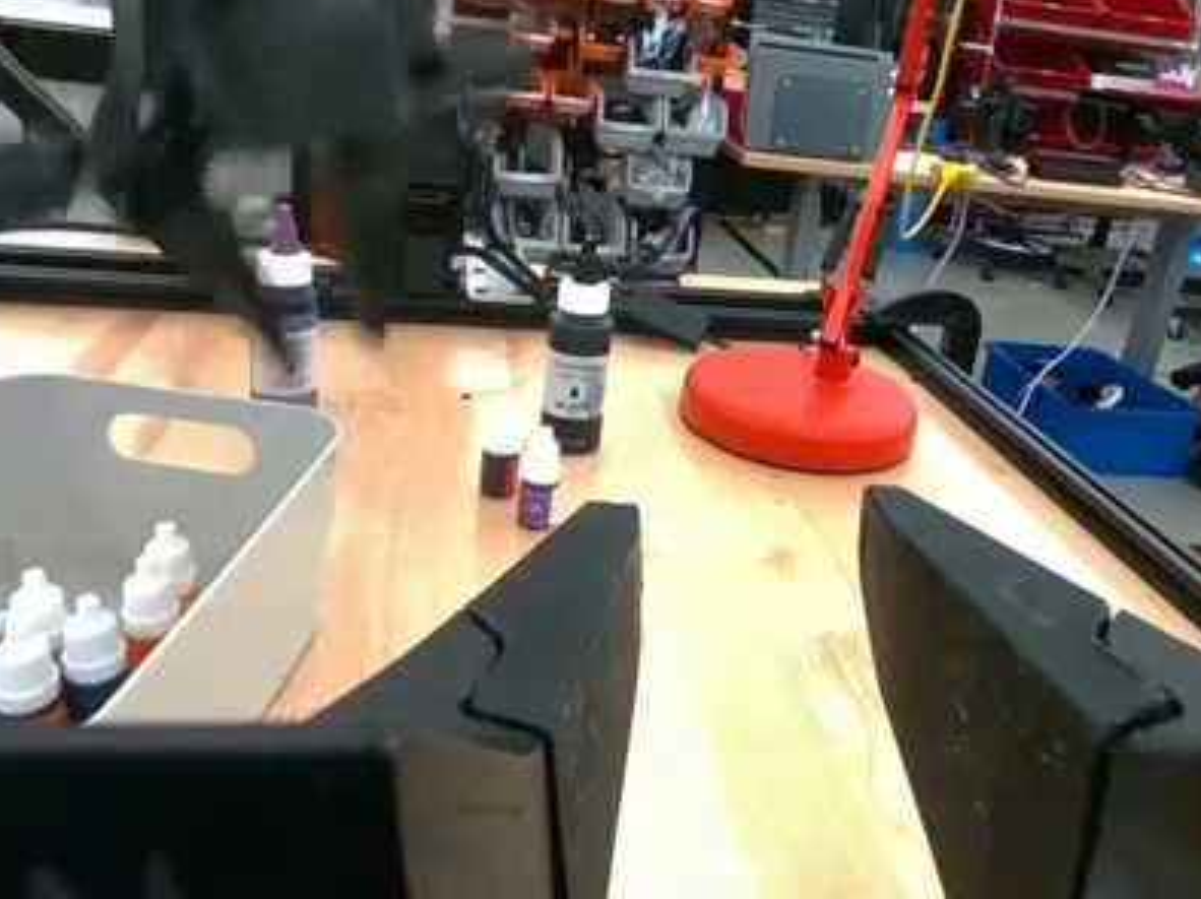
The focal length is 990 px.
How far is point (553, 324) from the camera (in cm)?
52.2
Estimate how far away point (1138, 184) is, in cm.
277.0
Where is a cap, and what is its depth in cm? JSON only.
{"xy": [92, 638], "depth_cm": 29.2}
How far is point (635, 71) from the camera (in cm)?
223.8
